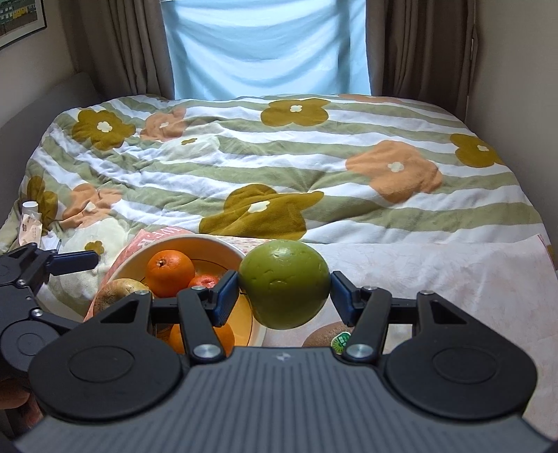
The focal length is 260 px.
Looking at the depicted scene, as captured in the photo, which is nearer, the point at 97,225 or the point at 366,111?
the point at 97,225

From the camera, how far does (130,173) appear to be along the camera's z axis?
828 mm

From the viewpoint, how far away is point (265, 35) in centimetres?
113.6

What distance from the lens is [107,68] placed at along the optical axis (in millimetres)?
1060

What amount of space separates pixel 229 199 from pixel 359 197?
0.331 m

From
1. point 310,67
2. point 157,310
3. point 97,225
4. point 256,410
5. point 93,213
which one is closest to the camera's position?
point 256,410

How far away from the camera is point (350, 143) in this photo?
79.8 cm

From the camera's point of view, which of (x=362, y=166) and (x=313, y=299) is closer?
(x=313, y=299)

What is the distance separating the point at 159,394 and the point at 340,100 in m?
1.130

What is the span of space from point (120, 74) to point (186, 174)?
0.958 metres

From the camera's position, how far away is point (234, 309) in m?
0.254

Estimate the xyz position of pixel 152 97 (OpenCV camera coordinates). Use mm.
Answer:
(-727, -657, 1231)

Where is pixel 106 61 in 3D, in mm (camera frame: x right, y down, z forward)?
(-996, -866, 1031)

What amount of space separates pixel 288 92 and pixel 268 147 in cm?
70.8

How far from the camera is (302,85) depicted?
1316 millimetres

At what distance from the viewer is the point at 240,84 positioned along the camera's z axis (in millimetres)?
1335

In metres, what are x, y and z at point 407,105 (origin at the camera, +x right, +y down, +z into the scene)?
(0.557, -0.480, 0.983)

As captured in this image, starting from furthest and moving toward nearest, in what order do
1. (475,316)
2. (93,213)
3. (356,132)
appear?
(356,132) > (93,213) > (475,316)

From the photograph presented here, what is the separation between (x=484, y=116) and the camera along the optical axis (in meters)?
0.884

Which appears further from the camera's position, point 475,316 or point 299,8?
point 299,8

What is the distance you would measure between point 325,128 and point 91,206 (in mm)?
852

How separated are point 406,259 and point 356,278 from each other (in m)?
0.073

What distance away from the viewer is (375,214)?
0.593m
